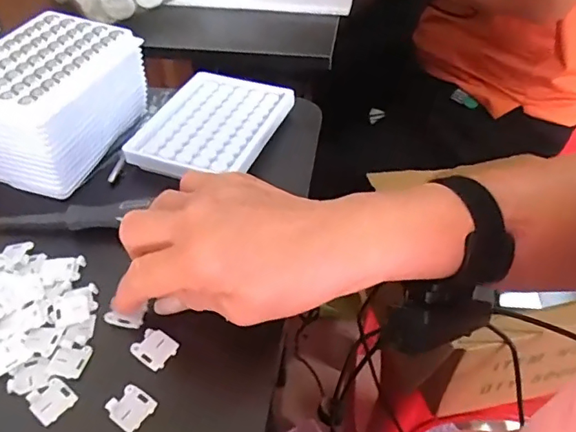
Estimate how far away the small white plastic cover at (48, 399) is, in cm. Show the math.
Opposite edges: (33, 415), (68, 386)
Actual span ≈ 2.4 cm
Span in the image = √((68 - 33)² + (415 - 386)²) = 45 px
Focal length ≈ 520 px
Distance from the camera = focal length · actual span / span in the image = 520 · 2.4 / 45 = 27.7 cm
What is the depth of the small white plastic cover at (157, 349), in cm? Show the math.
Opposite edges: (167, 335), (141, 363)
Actual span ≈ 2.2 cm
Span in the image = √((167 - 141)² + (363 - 335)²) = 38 px
Distance from the camera = focal length · actual span / span in the image = 520 · 2.2 / 38 = 30.1 cm
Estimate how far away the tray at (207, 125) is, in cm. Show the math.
Opposite edges: (123, 153), (293, 93)
Actual span ≈ 15.4 cm
Span in the image = √((293 - 123)² + (153 - 93)²) = 180 px
Distance from the camera = focal length · actual span / span in the image = 520 · 15.4 / 180 = 44.5 cm
